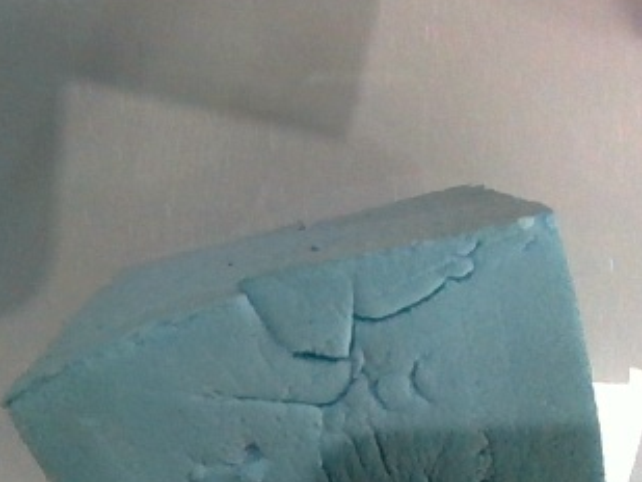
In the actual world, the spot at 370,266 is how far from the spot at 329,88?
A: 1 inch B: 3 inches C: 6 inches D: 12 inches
B
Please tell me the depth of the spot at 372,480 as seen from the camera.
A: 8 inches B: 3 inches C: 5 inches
B
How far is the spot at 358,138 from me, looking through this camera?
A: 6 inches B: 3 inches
A
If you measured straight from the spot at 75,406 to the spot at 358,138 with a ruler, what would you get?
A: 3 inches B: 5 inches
A
